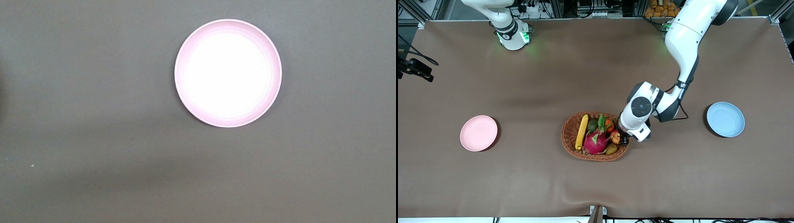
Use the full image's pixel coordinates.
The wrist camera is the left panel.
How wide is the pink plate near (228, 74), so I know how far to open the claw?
Roughly 20 cm.
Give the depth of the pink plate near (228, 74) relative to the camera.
It's about 61 cm away.
